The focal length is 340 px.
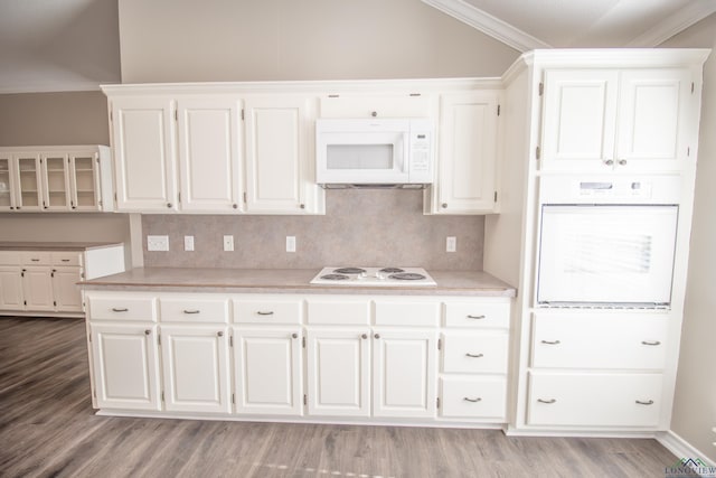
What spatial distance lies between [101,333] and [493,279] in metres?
2.58

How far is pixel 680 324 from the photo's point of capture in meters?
1.93

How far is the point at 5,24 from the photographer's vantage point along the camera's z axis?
3.25m

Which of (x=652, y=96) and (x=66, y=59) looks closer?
(x=652, y=96)

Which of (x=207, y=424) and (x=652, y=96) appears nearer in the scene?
(x=652, y=96)

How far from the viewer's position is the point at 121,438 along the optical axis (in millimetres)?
2051

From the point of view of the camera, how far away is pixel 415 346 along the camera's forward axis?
2.05 m

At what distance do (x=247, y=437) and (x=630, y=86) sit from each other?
2.97 meters

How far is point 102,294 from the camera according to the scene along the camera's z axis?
6.98ft

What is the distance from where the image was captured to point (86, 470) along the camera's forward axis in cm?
181

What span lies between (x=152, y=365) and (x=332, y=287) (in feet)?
4.16

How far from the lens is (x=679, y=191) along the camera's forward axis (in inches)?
72.7

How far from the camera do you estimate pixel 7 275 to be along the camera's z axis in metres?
4.22

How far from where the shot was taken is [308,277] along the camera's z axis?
233 centimetres

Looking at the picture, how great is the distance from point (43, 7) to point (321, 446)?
4294 mm

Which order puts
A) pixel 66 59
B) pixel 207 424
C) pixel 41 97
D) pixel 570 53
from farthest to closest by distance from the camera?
pixel 41 97
pixel 66 59
pixel 207 424
pixel 570 53

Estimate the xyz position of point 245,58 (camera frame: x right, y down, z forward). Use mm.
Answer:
(-853, -1367, 2557)

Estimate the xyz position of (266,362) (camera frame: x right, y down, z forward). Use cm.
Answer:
(-57, 77, 210)

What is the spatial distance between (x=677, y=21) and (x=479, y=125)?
1.16m

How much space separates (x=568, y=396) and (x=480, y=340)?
23.6 inches

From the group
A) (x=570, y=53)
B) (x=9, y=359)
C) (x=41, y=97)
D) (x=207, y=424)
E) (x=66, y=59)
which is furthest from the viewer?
(x=41, y=97)

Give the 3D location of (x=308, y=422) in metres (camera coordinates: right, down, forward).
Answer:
(-0.32, 1.18, 2.17)

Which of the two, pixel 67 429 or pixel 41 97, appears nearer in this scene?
pixel 67 429
